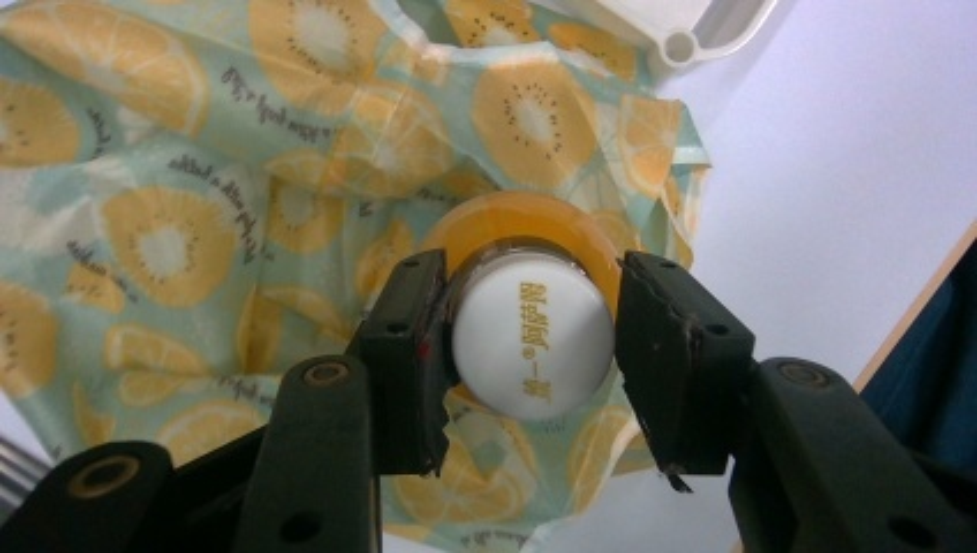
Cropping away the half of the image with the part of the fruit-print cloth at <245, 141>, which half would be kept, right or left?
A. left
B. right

B.

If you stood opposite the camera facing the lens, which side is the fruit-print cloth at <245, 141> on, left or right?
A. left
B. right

B.

